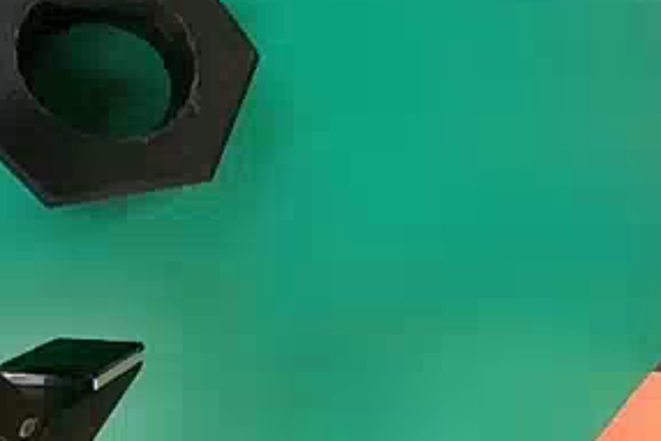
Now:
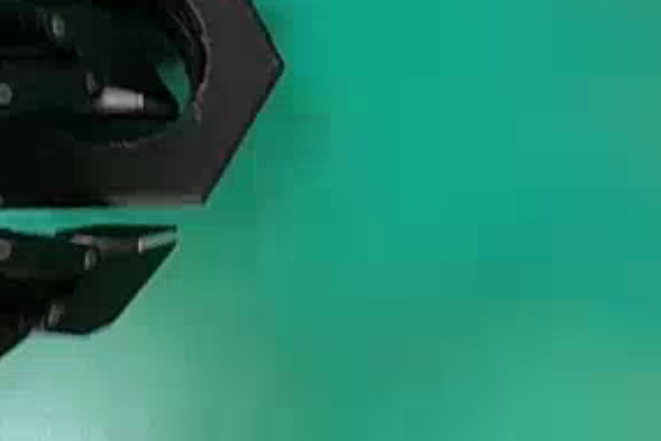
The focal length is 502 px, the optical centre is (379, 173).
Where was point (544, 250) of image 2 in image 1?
[501, 251]
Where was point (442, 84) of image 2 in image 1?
[418, 109]
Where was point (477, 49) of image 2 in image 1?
[447, 79]
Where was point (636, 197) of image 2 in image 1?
[579, 206]
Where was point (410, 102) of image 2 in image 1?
[391, 125]
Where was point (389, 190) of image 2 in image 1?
[374, 200]
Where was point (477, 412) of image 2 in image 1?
[445, 390]
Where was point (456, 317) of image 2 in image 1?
[428, 309]
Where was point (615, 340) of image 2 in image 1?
[560, 329]
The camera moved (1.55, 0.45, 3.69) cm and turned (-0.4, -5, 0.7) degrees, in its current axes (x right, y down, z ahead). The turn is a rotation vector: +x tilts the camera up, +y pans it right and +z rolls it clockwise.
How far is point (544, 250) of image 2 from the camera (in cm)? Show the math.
In image 1: (501, 251)
Lens distortion: small
Corrected for the turn = (501, 251) rotated by (0.4, 5, -0.7) degrees = (549, 248)
Parallax in x = 549 - 544 = 5 px, too small to triangulate
Estimated depth ≈ 26.2 cm
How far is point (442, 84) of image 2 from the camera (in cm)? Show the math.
In image 1: (418, 109)
Lens distortion: small
Corrected for the turn = (418, 109) rotated by (0.4, 5, -0.7) degrees = (462, 104)
Parallax in x = 462 - 442 = 20 px
Pixels from centre = 462 - 379 = 83 px
Depth = (focal length * move right - pixels from centre * move ahead) / parallax = (502 * 1.55 - 83 * 3.69) / 20 = (778.1 - 306.27) / 20 = 471.83 / 20 = 23.6 cm
